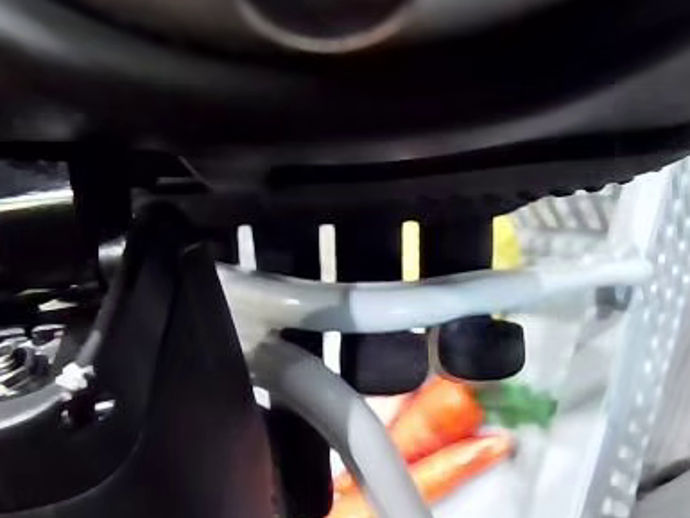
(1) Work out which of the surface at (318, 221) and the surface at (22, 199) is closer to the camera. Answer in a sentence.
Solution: Between the surface at (318, 221) and the surface at (22, 199), the one closer to the camera is the surface at (22, 199).
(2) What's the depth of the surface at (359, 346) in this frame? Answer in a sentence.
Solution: In camera coordinates, the surface at (359, 346) has a depth of 0.116m.
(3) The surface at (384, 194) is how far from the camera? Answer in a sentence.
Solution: The distance from the camera to the surface at (384, 194) is 0.082m.
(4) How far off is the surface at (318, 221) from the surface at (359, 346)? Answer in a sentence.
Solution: A string stretched from the surface at (359, 346) to the surface at (318, 221) would measure 0.036m.
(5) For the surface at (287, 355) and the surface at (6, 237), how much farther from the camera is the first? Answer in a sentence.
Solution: The depth offset of the surface at (287, 355) relative to the surface at (6, 237) is 0.044m.
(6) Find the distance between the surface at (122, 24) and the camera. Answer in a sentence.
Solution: The z-distance from the camera to the surface at (122, 24) is 0.048m.
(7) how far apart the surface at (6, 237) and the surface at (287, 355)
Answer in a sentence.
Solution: As the crow flies, the surface at (6, 237) to the surface at (287, 355) is 0.054m.
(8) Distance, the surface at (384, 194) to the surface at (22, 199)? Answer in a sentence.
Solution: The surface at (22, 199) lies at a distance from the surface at (384, 194) of about 0.049m.
